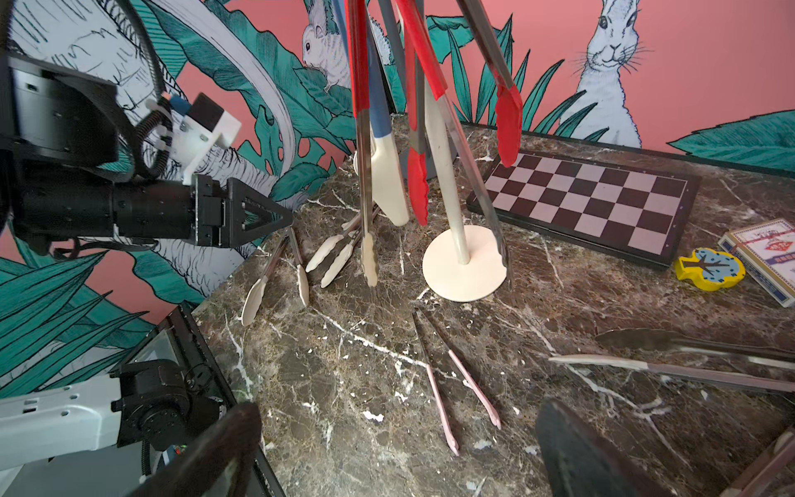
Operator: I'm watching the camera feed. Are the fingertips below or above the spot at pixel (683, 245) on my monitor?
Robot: below
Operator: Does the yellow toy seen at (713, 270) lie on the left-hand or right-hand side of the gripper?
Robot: right
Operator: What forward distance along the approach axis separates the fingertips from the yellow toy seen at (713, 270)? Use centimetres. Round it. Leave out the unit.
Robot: 23
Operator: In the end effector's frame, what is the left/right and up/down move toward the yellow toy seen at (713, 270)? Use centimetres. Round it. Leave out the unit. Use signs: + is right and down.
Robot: (38, 7)
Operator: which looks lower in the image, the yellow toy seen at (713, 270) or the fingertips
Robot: the fingertips
